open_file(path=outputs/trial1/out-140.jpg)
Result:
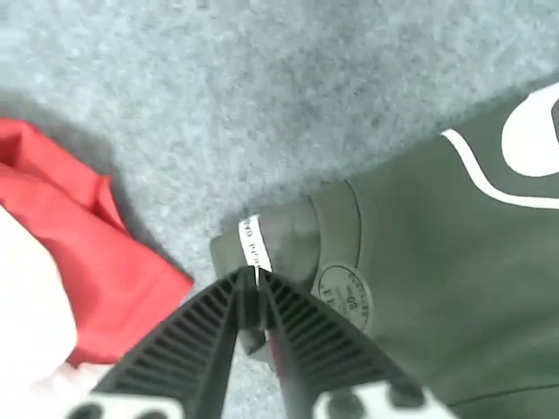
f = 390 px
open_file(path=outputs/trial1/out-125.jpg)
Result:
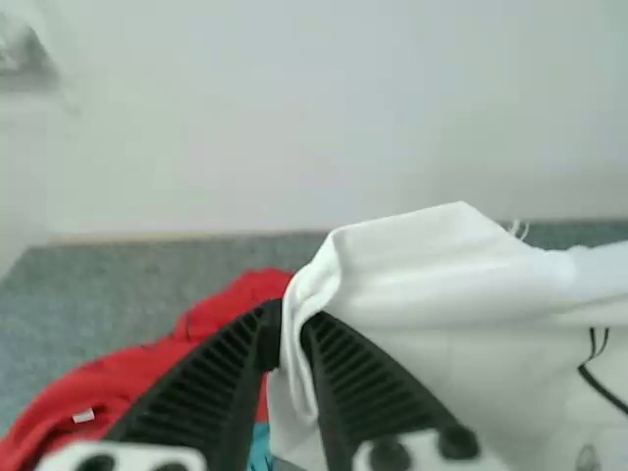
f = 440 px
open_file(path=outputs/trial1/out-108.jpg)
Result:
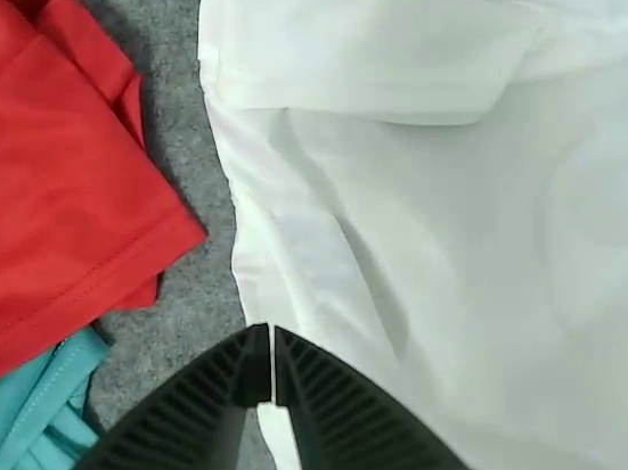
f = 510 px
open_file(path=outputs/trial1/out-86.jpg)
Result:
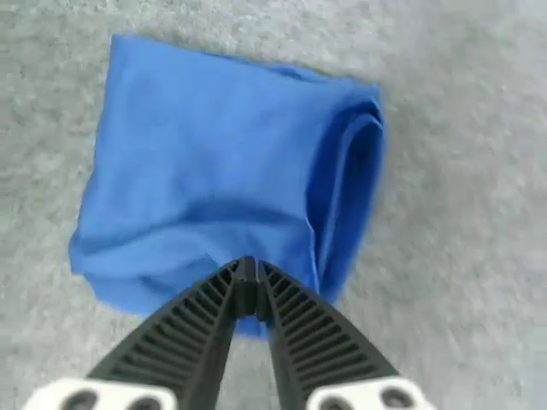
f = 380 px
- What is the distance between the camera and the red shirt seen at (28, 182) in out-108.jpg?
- 19.2 cm
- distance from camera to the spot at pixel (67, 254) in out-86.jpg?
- 24.0 cm
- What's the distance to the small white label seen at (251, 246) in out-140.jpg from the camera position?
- 19.2 cm
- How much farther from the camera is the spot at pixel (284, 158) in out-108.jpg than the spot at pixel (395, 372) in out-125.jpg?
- 11.5 cm
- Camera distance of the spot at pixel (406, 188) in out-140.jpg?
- 19.2 cm
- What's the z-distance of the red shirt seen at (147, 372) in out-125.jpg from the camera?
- 39.6 cm
